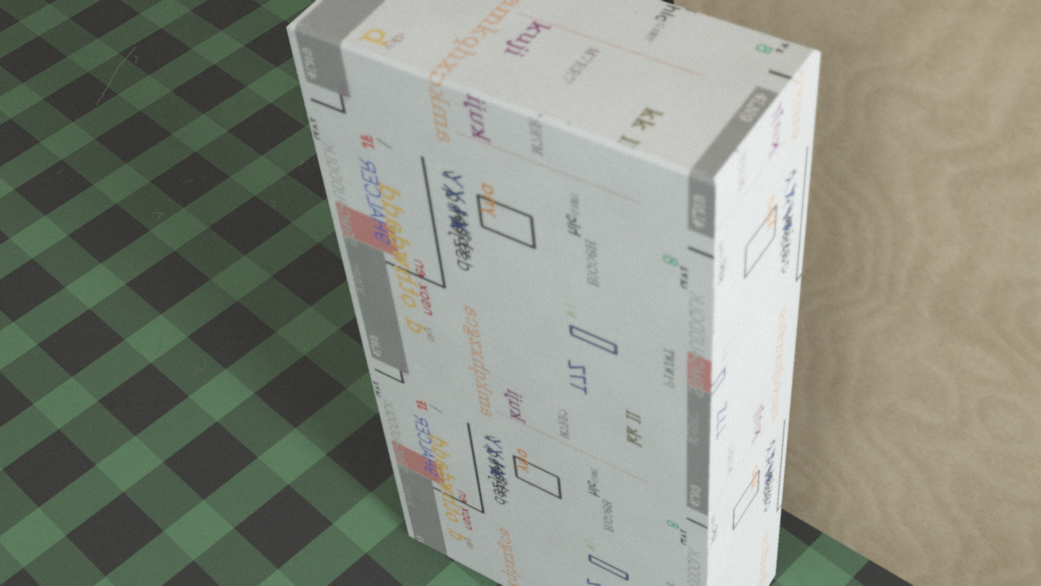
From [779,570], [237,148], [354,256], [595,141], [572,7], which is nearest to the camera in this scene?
[595,141]

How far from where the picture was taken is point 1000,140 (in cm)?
26.3

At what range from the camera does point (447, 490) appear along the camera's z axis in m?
0.36

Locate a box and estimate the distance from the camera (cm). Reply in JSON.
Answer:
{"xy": [571, 274], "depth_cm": 27.1}

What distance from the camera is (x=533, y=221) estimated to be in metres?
0.27

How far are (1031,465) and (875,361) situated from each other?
1.50 inches

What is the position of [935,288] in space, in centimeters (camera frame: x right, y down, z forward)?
(8.2, -0.1, 29.8)

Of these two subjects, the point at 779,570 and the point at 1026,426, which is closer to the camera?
the point at 1026,426

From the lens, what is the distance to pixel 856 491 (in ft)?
1.18

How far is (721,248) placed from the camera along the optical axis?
0.25 metres

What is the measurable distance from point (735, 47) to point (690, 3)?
0.136ft

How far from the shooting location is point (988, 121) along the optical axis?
262mm

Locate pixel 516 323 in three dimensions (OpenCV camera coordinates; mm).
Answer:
(-1, 6, 292)

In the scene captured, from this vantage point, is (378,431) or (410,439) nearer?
(410,439)

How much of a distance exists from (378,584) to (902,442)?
13.5cm

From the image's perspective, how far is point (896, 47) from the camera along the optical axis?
26.5 centimetres

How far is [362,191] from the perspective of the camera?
29.1 cm

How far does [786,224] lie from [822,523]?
0.431ft
